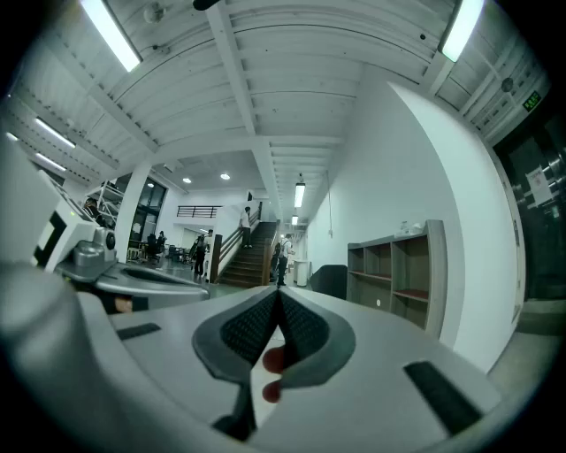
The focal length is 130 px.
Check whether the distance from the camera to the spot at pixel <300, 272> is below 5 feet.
no
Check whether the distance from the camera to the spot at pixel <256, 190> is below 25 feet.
yes
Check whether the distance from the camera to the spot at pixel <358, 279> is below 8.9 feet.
yes
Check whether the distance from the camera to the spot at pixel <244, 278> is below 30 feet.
yes
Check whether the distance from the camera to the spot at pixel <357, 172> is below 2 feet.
no
